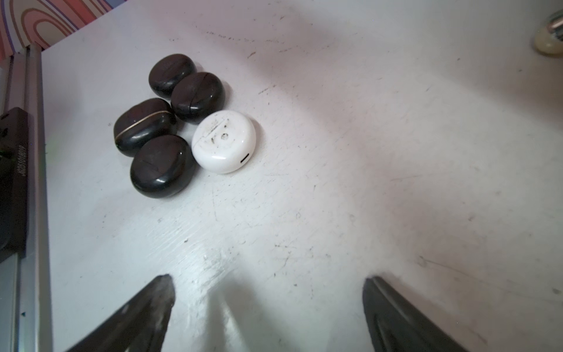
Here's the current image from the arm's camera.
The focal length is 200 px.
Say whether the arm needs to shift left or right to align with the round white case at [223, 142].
left
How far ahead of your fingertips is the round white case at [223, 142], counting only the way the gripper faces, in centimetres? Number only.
7.1
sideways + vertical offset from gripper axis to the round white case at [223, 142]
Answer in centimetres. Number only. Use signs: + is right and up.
-3.5, 4.6
